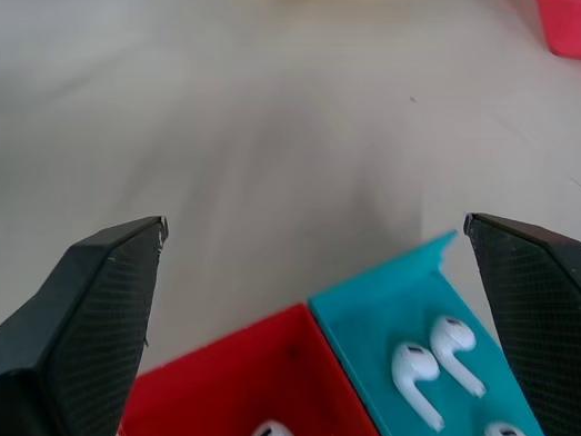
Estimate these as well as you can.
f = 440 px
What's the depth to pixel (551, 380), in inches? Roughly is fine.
About 3 in.
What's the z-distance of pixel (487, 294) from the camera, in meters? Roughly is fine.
About 0.09 m.
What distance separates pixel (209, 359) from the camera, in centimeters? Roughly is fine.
About 15 cm.
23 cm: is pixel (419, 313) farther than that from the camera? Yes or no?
No.
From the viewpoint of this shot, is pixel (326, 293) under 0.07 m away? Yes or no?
No.
